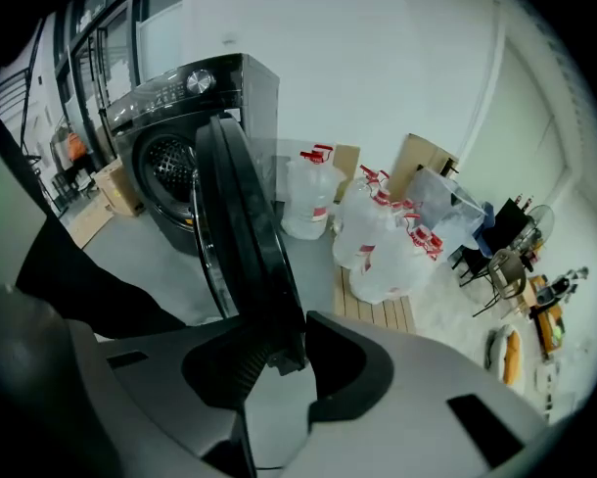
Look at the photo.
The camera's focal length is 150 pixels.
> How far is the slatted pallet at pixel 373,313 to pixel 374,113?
about 1.274 m
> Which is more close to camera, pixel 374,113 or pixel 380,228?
pixel 380,228
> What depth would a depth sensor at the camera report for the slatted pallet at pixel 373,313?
about 0.748 m
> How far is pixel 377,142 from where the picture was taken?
about 0.909 m
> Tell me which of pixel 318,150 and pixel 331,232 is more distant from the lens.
pixel 331,232
